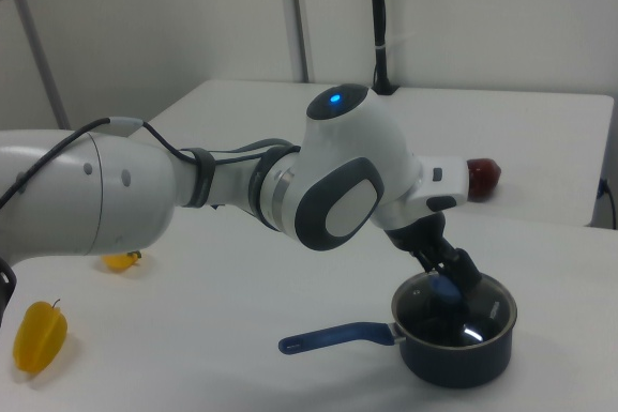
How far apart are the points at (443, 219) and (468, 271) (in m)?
0.070
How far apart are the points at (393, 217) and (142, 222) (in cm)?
31.8
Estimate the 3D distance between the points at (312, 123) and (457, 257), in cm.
25.6
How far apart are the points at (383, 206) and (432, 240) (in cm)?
9.4
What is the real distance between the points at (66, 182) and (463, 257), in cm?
48.0
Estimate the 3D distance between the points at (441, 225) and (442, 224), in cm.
0.2
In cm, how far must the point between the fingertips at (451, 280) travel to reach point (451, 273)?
7.5
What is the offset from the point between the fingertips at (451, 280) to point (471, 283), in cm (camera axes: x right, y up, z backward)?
0.3, 0.5, 8.7
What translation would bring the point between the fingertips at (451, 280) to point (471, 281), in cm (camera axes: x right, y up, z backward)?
0.3, 0.6, 8.7
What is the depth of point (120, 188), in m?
0.539
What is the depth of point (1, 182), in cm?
49.8
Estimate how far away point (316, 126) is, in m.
0.681
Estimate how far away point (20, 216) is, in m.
0.508
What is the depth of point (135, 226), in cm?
55.6
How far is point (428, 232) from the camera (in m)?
0.790
